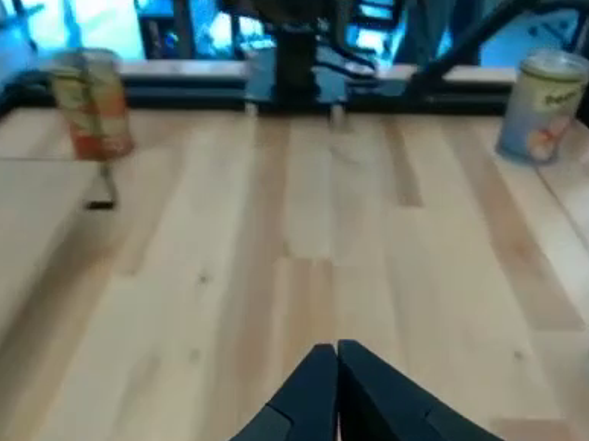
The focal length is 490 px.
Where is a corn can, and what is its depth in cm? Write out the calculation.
Pixel: (89, 88)
Edge pixels: (61, 110), (125, 97)
Span in pixels = √((125 - 61)² + (110 - 97)²) = 65 px
Real span ≈ 6.4 cm
Distance = focal length × real span / span in pixels = 490 × 6.4 / 65 = 48.2 cm
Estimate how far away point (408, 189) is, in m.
0.488
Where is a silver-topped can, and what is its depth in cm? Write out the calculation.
Pixel: (554, 72)
Edge pixels: (511, 93), (572, 118)
Span in pixels = √((572 - 511)² + (118 - 93)²) = 66 px
Real span ≈ 6.4 cm
Distance = focal length × real span / span in pixels = 490 × 6.4 / 66 = 47.5 cm
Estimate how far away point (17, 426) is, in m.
0.286
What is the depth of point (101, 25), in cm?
314.1
